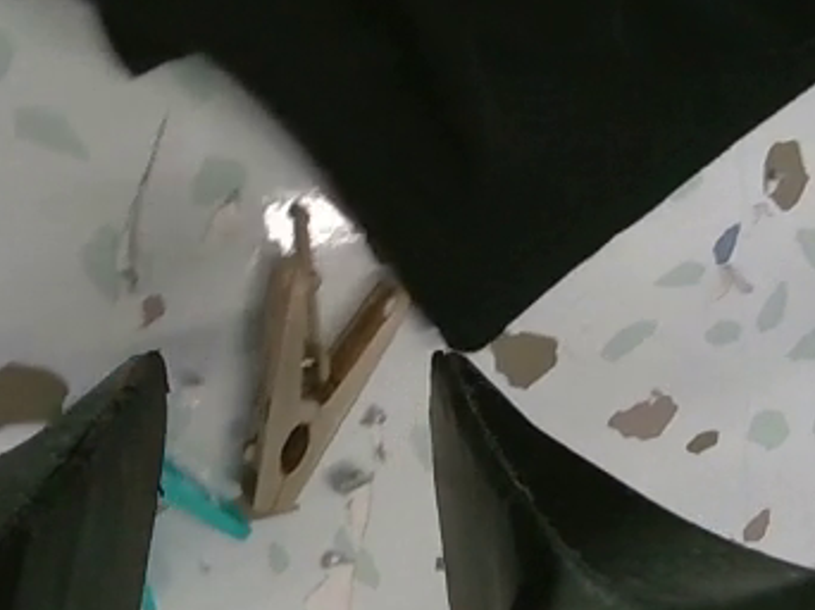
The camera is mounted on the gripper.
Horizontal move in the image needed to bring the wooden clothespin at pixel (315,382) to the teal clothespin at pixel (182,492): left.
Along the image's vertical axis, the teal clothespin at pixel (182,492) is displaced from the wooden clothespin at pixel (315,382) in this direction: down.
